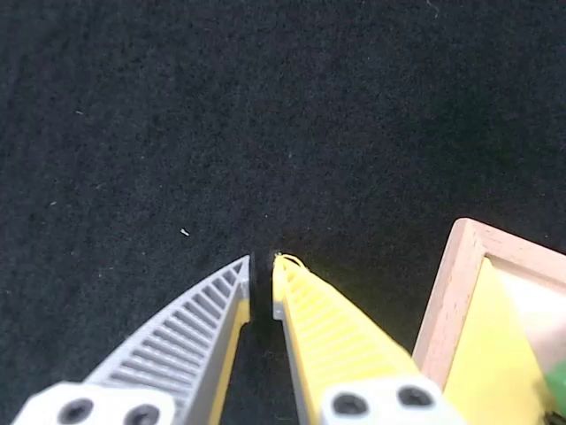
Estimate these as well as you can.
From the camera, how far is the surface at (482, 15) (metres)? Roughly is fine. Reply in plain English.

From where the picture was taken, the surface at (482, 15) is about 0.16 metres away.

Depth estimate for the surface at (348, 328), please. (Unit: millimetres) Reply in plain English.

The distance from the camera to the surface at (348, 328) is 95 millimetres.

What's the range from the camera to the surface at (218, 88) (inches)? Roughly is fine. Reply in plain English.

The surface at (218, 88) appears at a camera distance of 6 inches.

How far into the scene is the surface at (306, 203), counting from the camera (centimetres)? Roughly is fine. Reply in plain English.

Relative to the camera, the surface at (306, 203) sits at a depth of 14 centimetres.

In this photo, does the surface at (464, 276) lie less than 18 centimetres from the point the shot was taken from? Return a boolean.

true

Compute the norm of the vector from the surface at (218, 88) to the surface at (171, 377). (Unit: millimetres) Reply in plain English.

Straight-line distance, the surface at (218, 88) to the surface at (171, 377): 101 millimetres.

